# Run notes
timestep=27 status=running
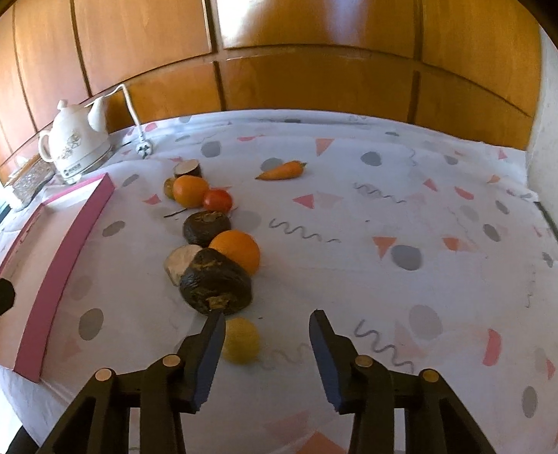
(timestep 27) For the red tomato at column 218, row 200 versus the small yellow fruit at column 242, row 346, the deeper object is the red tomato.
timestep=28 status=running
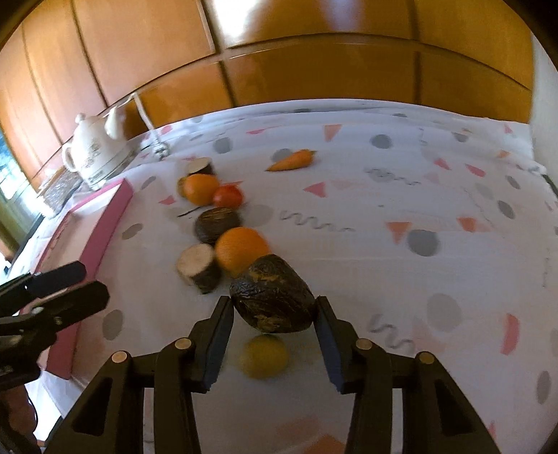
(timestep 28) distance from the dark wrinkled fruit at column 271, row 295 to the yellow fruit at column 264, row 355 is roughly 1.5 inches
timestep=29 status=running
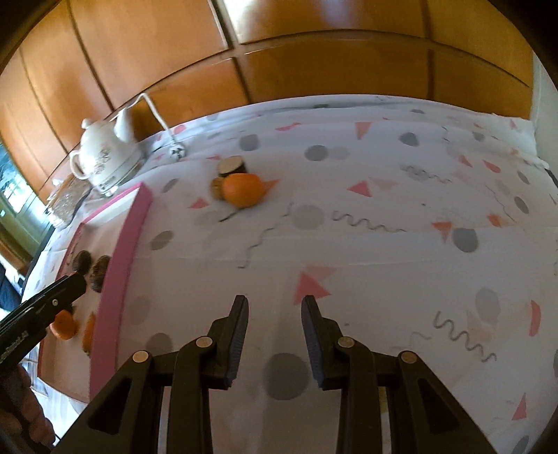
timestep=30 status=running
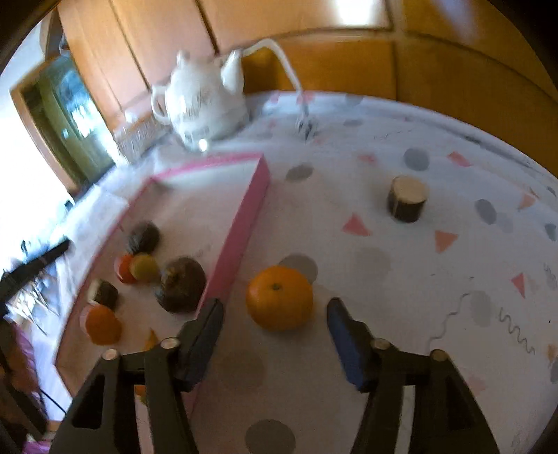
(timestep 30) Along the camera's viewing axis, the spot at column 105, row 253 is 8.1 inches out.
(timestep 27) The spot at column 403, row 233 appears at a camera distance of 8.4 inches.
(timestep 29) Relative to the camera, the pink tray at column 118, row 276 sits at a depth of 7.1 inches.
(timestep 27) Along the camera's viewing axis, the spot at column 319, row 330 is 3.9 inches out.
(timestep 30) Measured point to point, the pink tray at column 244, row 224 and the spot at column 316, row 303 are 3.3 inches apart.
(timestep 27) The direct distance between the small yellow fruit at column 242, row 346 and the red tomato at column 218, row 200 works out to 5.8 inches.
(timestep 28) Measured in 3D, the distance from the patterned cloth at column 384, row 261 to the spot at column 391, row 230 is 1.3 inches.
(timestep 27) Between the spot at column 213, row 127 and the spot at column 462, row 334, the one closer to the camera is the spot at column 462, row 334.
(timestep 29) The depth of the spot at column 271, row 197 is 8.8 inches.
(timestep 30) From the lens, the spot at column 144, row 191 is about 10.3 inches away.
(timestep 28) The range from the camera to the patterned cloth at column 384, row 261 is 6.1 inches.
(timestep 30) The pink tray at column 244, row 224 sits 6.8 inches from the camera.
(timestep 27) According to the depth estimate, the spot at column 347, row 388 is 2.5 inches from the camera.
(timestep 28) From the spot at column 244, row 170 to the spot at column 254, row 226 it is 4.2 inches.
